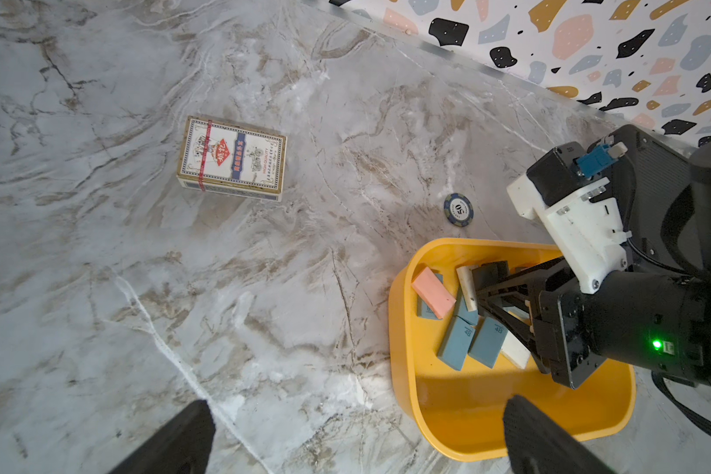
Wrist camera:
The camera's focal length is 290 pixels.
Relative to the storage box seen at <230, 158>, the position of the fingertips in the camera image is lower.
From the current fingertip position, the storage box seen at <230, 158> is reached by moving 11.7 centimetres left, 3.4 centimetres up and 21.1 centimetres forward.
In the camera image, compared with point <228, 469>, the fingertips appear higher.
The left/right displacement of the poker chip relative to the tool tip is 11.9 centimetres right.
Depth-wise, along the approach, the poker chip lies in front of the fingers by 27.3 centimetres.
